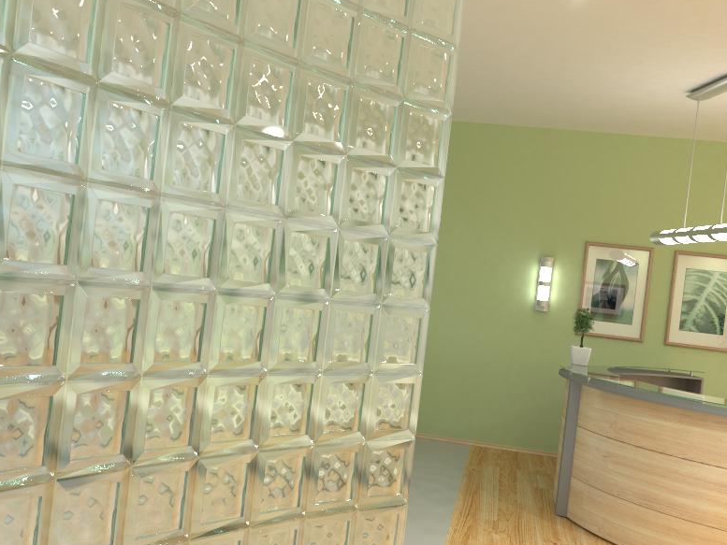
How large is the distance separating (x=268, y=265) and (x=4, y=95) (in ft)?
2.62

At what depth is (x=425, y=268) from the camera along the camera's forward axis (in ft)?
8.25

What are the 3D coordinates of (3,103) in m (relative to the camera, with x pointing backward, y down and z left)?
(-1.49, -0.30, 0.64)

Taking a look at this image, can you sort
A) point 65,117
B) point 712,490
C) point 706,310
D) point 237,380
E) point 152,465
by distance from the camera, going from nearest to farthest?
point 65,117, point 152,465, point 237,380, point 712,490, point 706,310

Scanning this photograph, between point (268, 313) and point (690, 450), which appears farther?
point (690, 450)

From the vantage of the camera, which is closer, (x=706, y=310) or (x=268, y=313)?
(x=268, y=313)

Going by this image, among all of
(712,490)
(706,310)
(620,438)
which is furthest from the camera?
(706,310)

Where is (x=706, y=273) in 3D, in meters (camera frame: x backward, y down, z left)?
(-8.62, 0.01, -3.57)

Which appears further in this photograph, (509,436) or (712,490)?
(509,436)

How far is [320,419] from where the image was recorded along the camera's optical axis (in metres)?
2.28

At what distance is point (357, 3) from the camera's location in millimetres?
2262

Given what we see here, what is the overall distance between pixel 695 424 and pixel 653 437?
0.32m

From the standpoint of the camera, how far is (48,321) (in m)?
1.61

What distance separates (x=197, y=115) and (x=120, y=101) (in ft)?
0.71

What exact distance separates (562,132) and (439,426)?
136 inches

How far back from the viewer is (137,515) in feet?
6.07

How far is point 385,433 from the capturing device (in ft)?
8.03

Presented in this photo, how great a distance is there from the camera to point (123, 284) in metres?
1.76

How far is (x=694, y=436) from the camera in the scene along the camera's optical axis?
538cm

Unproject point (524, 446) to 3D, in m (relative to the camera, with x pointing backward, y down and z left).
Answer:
(-8.89, 1.87, -1.73)

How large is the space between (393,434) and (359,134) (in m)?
0.89

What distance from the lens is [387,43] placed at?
2357 millimetres

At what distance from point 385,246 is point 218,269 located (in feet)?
1.94
